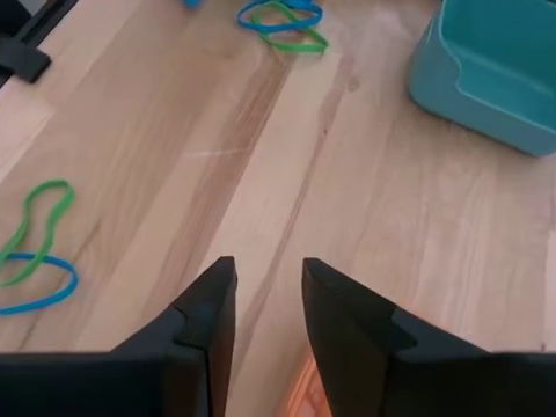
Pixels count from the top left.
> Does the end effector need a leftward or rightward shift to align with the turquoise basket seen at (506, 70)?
The answer is right.
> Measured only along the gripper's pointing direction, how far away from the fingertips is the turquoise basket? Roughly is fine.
About 27 centimetres.
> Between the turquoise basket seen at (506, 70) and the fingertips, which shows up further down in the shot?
The fingertips are further down in the shot.
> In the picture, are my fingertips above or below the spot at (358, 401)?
The fingertips appear above the spot at (358, 401) in the picture.
